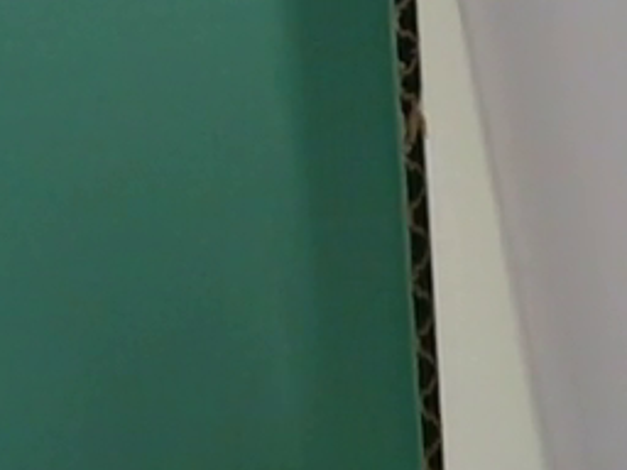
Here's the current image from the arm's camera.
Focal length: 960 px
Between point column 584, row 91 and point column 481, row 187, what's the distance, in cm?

7.0 cm

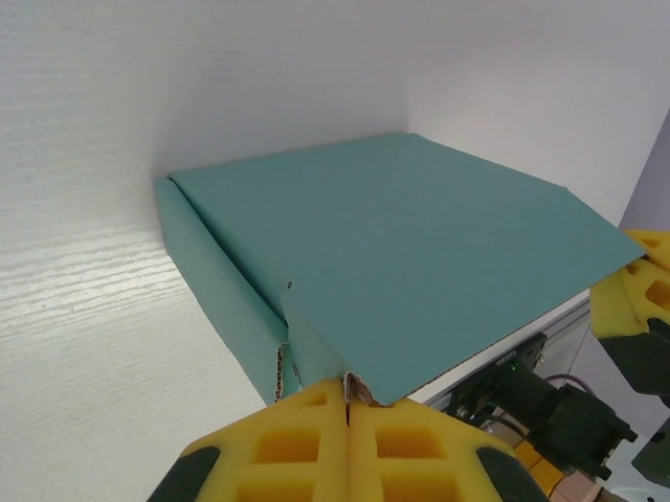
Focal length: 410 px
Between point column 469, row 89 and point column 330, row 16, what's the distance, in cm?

12.4 cm

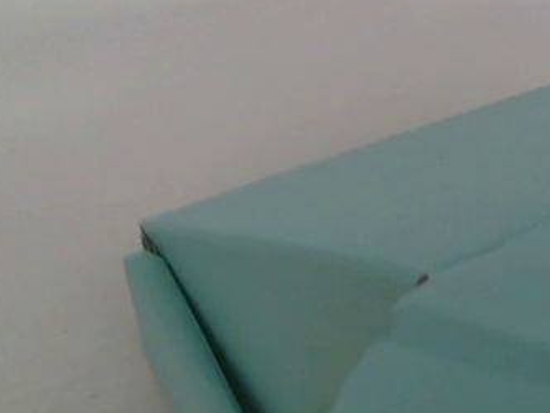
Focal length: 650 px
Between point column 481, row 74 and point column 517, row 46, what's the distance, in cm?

2.3 cm

